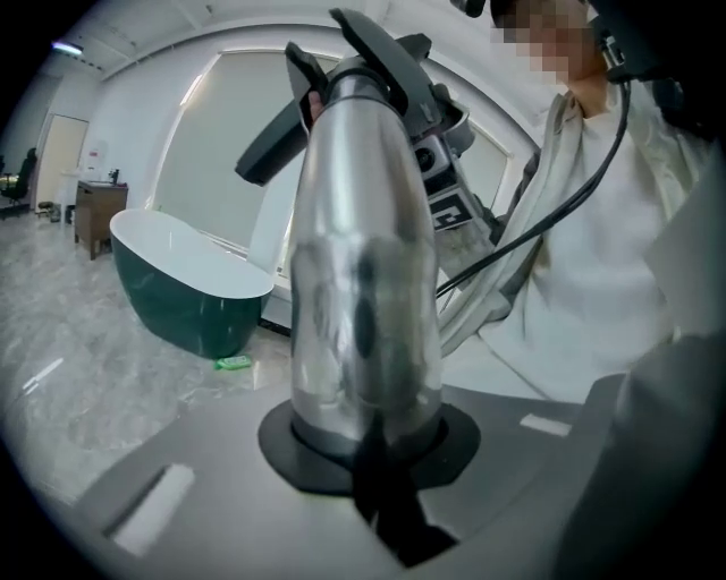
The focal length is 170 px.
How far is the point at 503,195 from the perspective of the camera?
145.2 centimetres

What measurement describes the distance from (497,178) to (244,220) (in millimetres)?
2685

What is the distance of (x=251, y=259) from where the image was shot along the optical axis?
1253mm

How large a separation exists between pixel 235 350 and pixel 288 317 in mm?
541

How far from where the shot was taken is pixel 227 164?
1.137 meters

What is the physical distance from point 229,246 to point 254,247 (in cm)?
36.6

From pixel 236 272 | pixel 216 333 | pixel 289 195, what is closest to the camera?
pixel 216 333

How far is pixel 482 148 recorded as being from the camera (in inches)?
52.71

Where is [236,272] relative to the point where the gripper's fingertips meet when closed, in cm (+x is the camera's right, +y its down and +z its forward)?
(-83.0, -14.9, 85.1)

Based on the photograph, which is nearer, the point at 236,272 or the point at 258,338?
the point at 236,272

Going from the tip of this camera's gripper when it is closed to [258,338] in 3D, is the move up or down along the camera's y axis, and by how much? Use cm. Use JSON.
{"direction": "down", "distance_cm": 37.5}

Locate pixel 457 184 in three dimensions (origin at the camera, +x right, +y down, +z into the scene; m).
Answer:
(0.075, -0.082, 0.114)

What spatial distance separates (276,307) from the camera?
1.379 m

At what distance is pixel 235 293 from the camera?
2.506 ft

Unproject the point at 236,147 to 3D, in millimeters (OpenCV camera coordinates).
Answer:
(-1180, -1304, 1101)

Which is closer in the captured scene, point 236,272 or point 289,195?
point 236,272

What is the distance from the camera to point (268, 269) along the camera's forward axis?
51.53 inches

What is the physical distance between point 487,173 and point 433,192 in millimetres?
2179

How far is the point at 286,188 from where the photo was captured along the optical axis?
45.72 inches

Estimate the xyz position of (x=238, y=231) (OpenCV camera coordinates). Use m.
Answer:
(-1.155, -0.517, 1.342)

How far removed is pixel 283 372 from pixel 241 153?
1934mm

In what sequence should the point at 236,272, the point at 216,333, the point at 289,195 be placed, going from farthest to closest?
the point at 289,195, the point at 236,272, the point at 216,333

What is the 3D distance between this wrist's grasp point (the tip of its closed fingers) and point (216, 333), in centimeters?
110.2

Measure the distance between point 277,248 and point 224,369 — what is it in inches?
38.56

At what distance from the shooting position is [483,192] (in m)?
1.487
